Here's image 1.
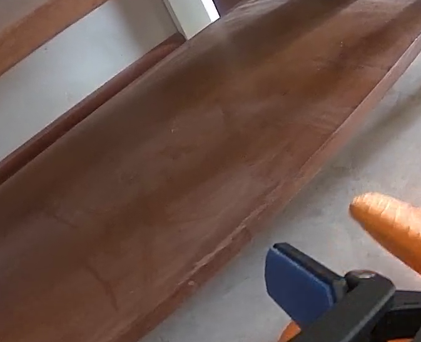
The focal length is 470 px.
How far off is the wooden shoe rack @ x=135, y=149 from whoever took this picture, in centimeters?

42.4

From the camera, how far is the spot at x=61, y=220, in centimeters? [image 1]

38.6

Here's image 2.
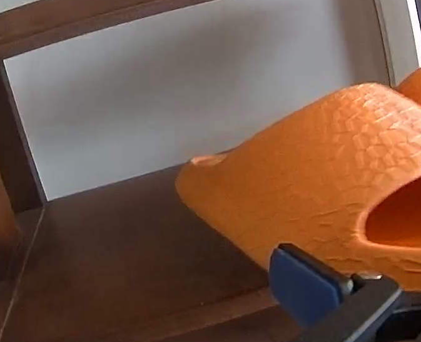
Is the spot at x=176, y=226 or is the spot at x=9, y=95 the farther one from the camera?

spot at x=9, y=95

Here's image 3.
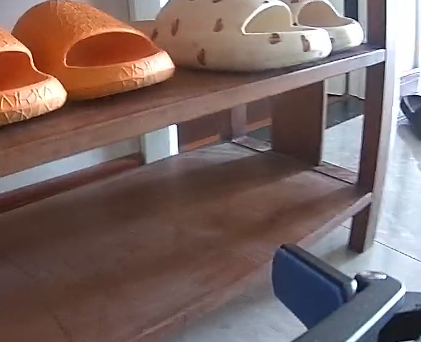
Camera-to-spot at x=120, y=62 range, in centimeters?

33.5

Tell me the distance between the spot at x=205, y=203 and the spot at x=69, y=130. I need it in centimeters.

31.9

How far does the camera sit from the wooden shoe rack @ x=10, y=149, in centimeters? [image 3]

23.8

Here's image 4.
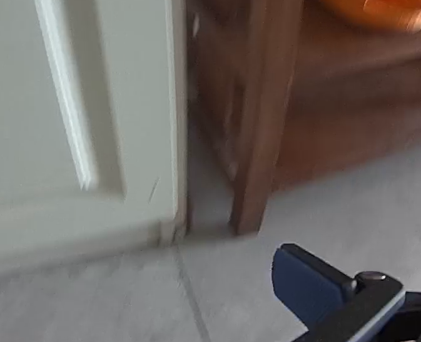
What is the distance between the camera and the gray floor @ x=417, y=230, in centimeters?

69.6

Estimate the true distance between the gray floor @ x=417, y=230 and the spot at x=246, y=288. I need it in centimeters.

29.7

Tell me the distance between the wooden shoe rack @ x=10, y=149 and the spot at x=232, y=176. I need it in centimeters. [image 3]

41.9

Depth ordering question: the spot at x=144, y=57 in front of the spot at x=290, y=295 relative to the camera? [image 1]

No

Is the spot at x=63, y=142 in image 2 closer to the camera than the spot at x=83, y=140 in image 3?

No

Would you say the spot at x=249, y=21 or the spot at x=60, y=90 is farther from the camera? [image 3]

spot at x=249, y=21

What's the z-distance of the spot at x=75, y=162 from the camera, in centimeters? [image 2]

59.9

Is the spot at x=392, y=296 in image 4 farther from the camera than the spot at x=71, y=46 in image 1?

No

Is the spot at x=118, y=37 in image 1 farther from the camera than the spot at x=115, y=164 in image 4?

Yes

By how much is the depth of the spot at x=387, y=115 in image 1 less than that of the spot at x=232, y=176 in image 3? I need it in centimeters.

15.2

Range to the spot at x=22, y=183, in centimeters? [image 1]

45.9

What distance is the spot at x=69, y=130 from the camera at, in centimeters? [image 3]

26.2

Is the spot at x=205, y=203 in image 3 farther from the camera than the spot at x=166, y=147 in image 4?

Yes

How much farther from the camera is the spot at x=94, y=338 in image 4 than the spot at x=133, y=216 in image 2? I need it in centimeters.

15.0

